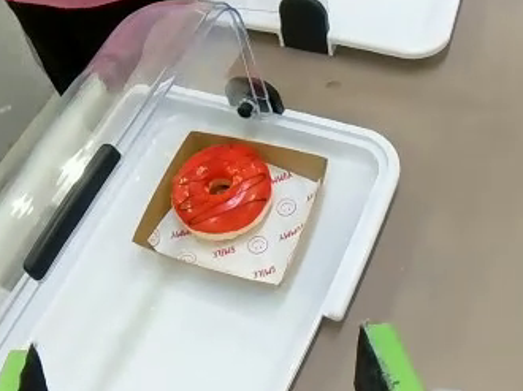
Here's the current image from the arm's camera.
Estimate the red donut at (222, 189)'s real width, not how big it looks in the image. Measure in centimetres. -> A grasp on the red donut at (222, 189) requires a jaw opening of about 8.9cm.
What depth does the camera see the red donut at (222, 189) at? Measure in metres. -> Along the camera's viewing axis, the red donut at (222, 189) is 0.517m out.
